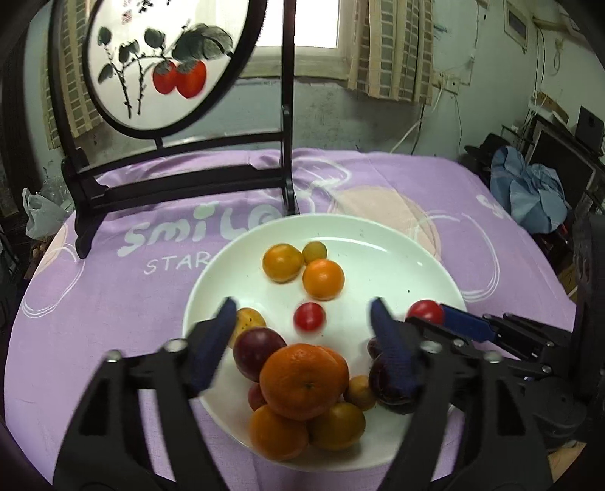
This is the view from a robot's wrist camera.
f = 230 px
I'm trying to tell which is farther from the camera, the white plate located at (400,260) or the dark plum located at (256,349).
white plate
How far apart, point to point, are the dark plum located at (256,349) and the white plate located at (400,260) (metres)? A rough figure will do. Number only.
0.18
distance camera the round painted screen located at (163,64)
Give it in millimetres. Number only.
166
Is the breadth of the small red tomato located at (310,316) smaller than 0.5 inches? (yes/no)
No.
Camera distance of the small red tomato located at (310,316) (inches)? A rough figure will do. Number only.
7
